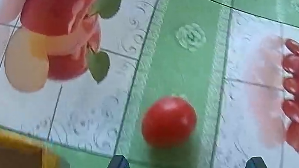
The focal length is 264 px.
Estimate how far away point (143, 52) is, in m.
0.179
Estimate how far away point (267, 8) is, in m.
0.215
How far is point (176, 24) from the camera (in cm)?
19.0
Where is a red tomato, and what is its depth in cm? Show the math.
Position in the image: (168, 121)
Edge pixels: (141, 122), (196, 122)
Apparent span = 196 − 141 = 55 px
True span ≈ 3.1 cm
Distance = focal length × true span / apparent span = 264 × 3.1 / 55 = 14.9 cm
